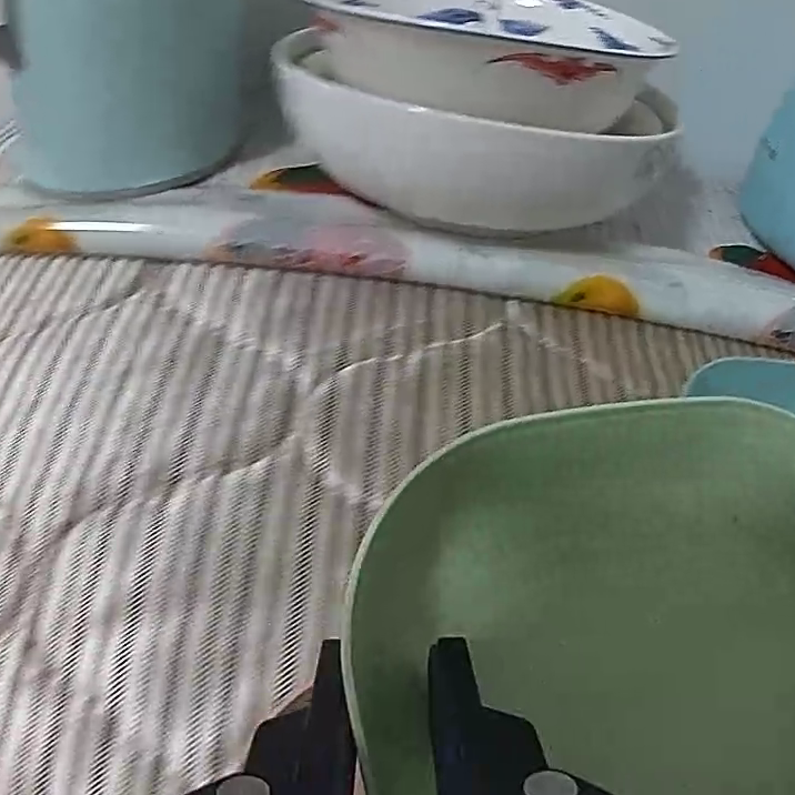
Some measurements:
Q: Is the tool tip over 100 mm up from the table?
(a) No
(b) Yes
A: a
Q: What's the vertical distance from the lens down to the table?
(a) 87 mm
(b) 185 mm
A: b
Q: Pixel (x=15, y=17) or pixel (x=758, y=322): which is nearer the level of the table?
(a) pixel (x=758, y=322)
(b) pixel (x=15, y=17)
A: a
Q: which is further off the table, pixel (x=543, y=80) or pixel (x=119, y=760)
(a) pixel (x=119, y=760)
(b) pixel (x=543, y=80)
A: b
